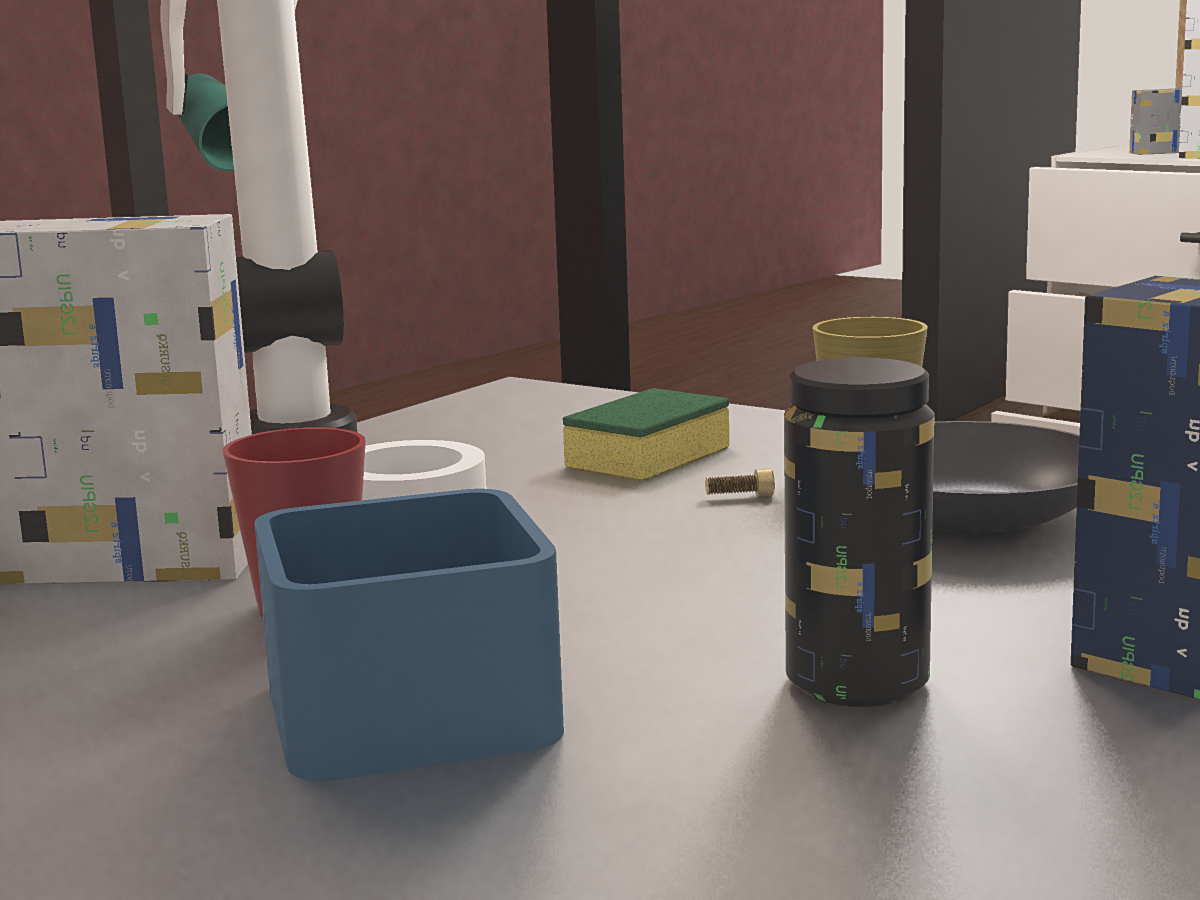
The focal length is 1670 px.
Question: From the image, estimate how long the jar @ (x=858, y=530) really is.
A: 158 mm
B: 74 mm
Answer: A

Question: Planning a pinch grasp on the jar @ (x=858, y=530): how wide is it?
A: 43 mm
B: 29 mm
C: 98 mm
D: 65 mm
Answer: D

